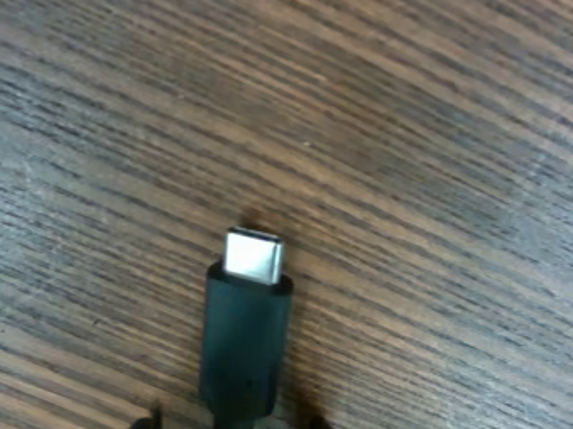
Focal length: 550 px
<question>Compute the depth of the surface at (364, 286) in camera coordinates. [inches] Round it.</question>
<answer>3 inches</answer>
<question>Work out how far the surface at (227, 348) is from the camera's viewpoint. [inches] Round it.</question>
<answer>3 inches</answer>
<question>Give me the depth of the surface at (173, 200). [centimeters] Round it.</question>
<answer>7 centimeters</answer>
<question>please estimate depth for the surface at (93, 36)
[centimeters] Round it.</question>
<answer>7 centimeters</answer>
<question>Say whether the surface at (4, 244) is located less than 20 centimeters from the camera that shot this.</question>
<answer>Yes</answer>
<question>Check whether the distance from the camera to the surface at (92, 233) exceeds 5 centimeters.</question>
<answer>Yes</answer>
